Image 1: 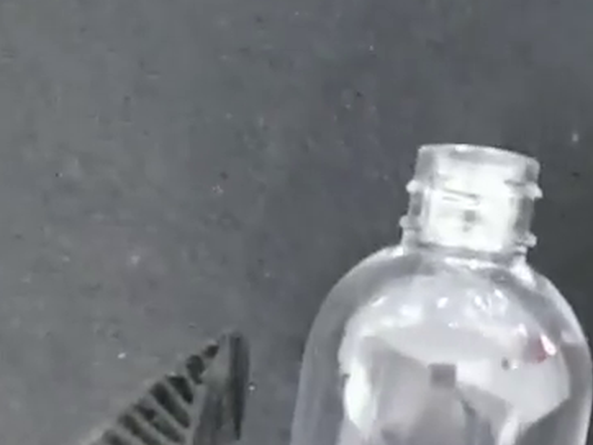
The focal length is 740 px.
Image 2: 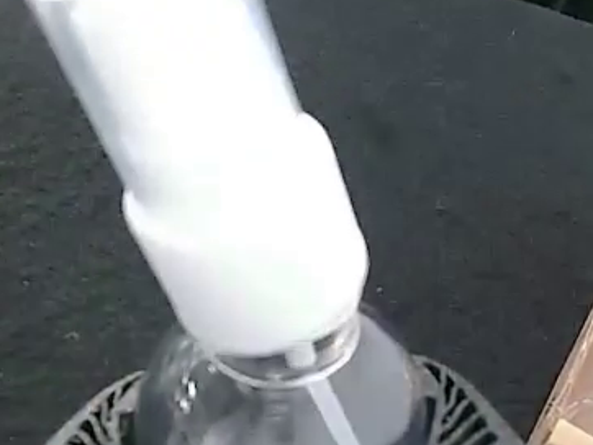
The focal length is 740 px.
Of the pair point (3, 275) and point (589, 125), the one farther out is point (589, 125).
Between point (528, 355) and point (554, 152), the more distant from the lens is point (554, 152).
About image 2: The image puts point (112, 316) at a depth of 23.4 centimeters.
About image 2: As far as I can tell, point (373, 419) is 10.0 centimeters from the camera.
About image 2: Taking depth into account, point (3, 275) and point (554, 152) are 21.3 centimeters apart.
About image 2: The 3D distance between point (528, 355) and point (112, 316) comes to 13.2 centimeters.
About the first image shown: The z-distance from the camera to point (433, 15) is 13.1 centimeters.
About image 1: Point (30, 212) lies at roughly 14.8 centimeters from the camera.
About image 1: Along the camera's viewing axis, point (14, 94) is 14.8 centimeters out.
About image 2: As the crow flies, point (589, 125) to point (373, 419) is 25.4 centimeters.
